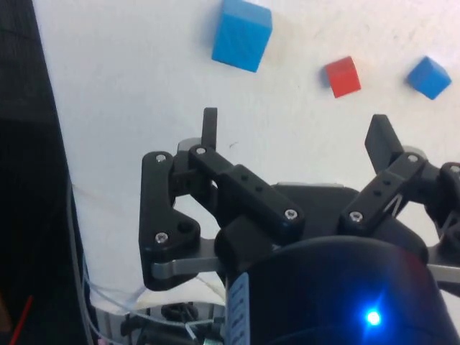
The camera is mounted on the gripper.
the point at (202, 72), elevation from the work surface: 0 millimetres
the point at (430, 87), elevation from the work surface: 29 millimetres
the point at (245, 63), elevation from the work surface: 51 millimetres
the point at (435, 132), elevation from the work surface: 0 millimetres
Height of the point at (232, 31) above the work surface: 51 millimetres
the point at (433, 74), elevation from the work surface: 29 millimetres
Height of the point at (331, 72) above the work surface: 19 millimetres
